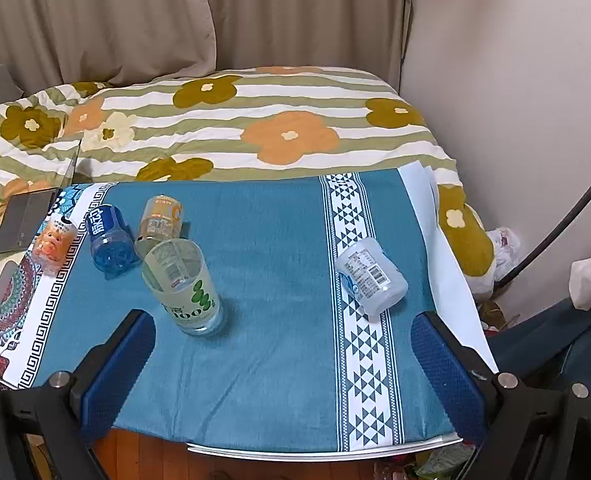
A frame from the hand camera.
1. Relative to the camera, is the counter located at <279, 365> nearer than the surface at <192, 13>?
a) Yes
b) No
a) Yes
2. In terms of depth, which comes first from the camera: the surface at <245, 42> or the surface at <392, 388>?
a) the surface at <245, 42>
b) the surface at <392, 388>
b) the surface at <392, 388>
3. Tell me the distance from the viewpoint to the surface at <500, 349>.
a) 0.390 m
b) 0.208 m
a) 0.390 m
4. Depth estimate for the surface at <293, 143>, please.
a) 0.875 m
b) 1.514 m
a) 0.875 m
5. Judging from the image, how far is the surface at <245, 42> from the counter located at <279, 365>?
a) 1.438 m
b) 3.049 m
a) 1.438 m
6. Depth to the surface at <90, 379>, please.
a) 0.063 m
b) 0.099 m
a) 0.063 m
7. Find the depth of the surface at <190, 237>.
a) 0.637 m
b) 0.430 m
b) 0.430 m
